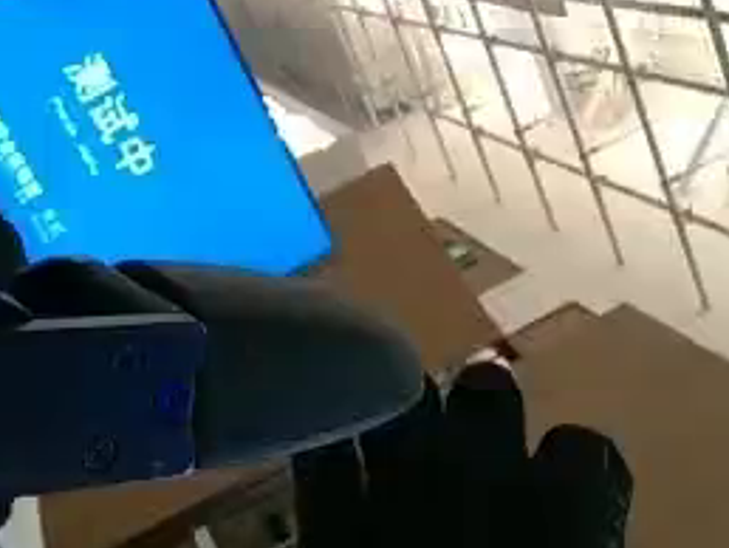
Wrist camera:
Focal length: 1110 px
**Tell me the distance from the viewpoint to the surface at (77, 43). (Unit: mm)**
1178 mm

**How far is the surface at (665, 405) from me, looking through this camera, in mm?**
3402 mm

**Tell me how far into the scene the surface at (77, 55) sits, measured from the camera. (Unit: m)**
1.182 m

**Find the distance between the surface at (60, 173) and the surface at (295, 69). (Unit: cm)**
468.7 cm

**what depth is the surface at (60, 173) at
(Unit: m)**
1.210 m

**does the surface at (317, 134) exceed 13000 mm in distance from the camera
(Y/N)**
N

